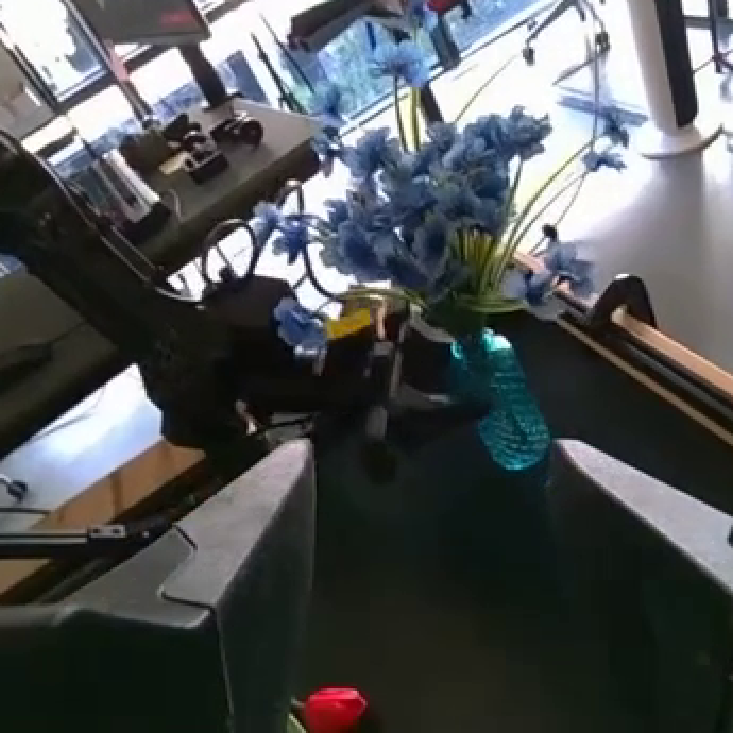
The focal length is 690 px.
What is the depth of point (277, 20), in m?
3.27
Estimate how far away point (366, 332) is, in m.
0.55
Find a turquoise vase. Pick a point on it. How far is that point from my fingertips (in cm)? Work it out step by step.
Where the fingertips would meet: pixel (450, 468), depth ≈ 10.9 cm
Turquoise vase: pixel (489, 374), depth ≈ 55.5 cm
Forward = object depth - fingertip depth = 55.5 - 10.9 = 44.6 cm
Right of the fingertips ≈ 7.5 cm
Down from the fingertips ≈ 0.1 cm
Straight-line distance = √(forward² + right² + down²) = √(44.6² + 7.5² + 0.1²) = 45.2 cm
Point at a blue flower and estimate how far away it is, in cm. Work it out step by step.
Position in the image: (300, 330)
Opposite edges: (274, 309), (324, 345)
Apparent size = √((324 - 274)² + (345 - 309)²) = 62 px
Real size ≈ 4.6 cm
Depth = focal length · real size / apparent size = 690 · 4.6 / 62 = 51.2 cm
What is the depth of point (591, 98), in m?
2.94
